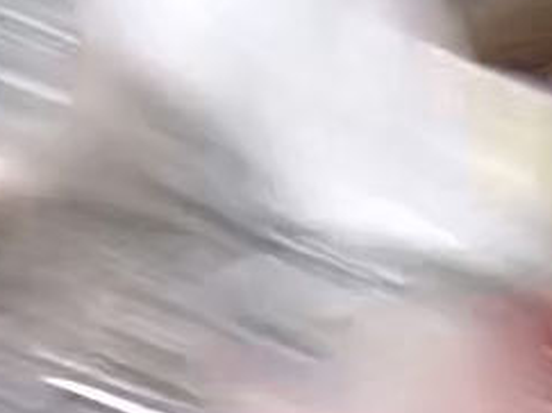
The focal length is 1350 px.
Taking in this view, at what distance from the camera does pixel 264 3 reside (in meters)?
0.633

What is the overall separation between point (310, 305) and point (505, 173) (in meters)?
0.110

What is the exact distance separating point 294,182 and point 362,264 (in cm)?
5.2

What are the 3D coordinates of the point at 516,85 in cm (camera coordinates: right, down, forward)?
(10.8, -5.4, 60.1)

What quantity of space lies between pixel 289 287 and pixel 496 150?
11.8 centimetres

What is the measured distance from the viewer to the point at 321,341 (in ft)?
2.002

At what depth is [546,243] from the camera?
1.999 feet

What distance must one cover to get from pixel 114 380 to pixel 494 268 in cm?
18.1

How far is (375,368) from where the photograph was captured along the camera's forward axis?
585 mm

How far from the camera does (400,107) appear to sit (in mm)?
628

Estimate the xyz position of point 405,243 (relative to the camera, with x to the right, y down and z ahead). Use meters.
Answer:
(0.062, 0.018, 0.646)

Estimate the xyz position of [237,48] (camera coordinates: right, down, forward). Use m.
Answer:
(-0.018, -0.075, 0.642)

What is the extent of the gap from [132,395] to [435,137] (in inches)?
7.16

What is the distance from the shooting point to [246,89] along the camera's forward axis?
64.9 centimetres

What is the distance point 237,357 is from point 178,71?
5.61 inches

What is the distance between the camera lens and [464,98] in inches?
24.21

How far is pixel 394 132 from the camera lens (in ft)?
2.077

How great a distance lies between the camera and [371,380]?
581 mm
